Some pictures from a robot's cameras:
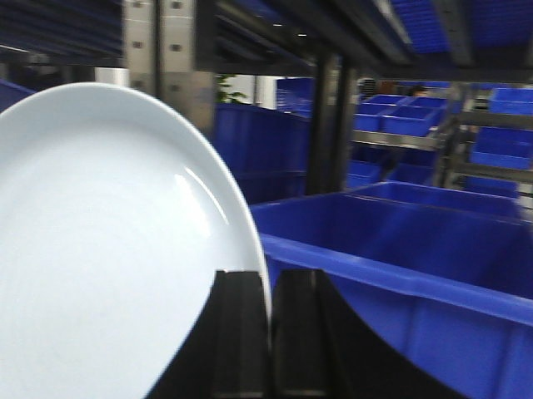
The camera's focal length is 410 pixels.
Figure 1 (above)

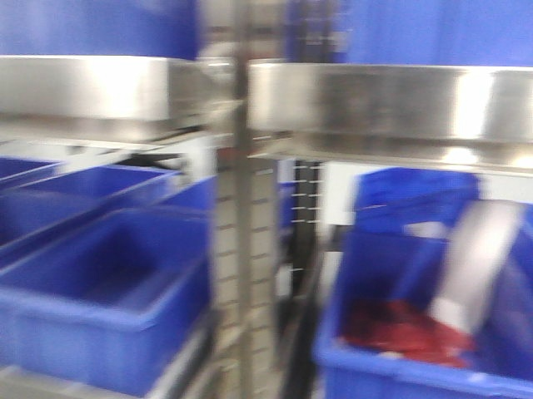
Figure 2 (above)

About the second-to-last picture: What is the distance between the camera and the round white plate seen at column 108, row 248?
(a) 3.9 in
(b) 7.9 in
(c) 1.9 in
b

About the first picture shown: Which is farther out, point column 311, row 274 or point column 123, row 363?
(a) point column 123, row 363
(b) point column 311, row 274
a

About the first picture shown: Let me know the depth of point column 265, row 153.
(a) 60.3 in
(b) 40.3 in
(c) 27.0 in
b

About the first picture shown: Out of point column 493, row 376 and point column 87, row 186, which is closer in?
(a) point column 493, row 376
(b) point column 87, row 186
b

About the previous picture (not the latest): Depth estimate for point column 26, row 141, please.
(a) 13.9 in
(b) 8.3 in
b

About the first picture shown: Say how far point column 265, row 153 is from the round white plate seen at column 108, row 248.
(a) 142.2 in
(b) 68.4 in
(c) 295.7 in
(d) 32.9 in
d

